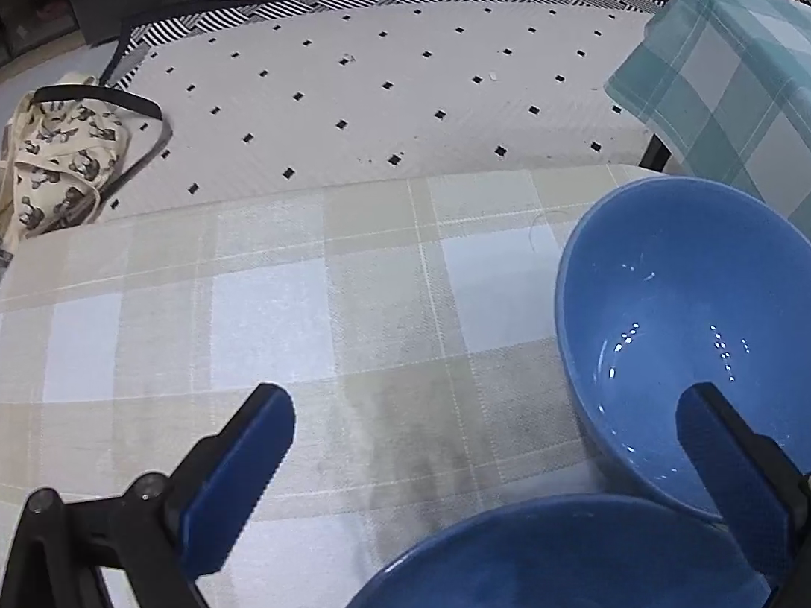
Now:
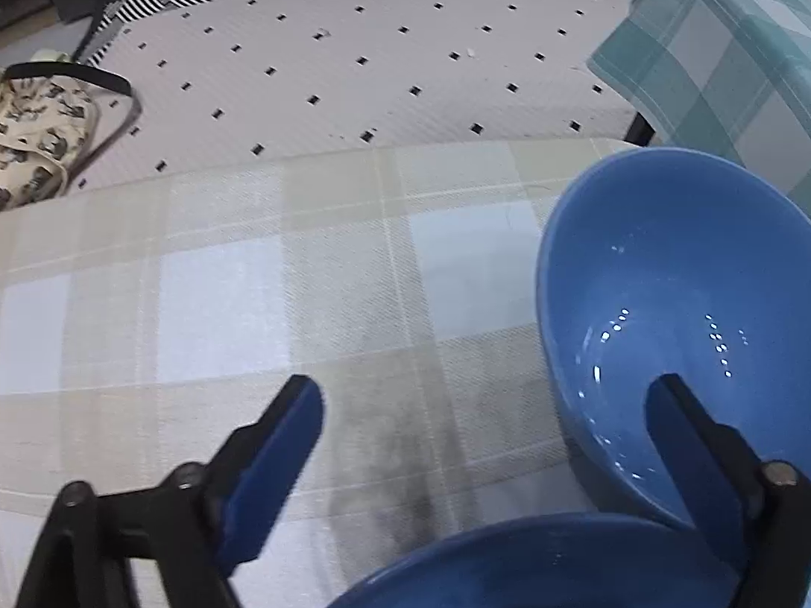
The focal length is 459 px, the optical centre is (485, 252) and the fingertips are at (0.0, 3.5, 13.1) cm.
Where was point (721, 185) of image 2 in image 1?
[726, 211]
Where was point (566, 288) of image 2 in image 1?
[583, 305]
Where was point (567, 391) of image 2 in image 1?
[585, 397]
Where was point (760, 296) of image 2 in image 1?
[762, 308]
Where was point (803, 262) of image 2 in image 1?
[803, 280]
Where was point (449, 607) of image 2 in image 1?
[472, 586]
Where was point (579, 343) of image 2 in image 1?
[596, 354]
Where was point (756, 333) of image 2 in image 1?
[759, 343]
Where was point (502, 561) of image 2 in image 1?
[520, 540]
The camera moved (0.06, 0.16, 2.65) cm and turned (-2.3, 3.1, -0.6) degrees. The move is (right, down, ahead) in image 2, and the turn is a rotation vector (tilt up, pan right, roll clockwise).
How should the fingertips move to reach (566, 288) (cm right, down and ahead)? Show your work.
Same point in image 1: (583, 305)
Lens distortion: too large to triangulate
Depth: about 17.4 cm
Right of the camera = (x - centre x) * depth / focal length = (566 - 485) * 17.4 / 459 = 3.1 cm
Down from the camera = (y - centre y) * depth / focal length = (288 - 252) * 17.4 / 459 = 1.4 cm
From the fingertips = (right, down, depth) - fingertips = (3.1, 1.4, 17.4) - (0.0, 3.5, 13.1) = (3.1, -2.1, 4.3) cm
Is that point where the fingertips would close? no
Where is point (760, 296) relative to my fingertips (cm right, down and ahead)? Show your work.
Same point in image 1: (762, 308)
Lens distortion: too large to triangulate
Depth: about 20.5 cm
Right of the camera: about 14.2 cm
Down from the camera: about 2.2 cm
From the fingertips = (right, down, depth) - fingertips = (14.2, 2.2, 20.5) - (0.0, 3.5, 13.1) = (14.2, -1.3, 7.4) cm
Is that point where the fingertips would close? no
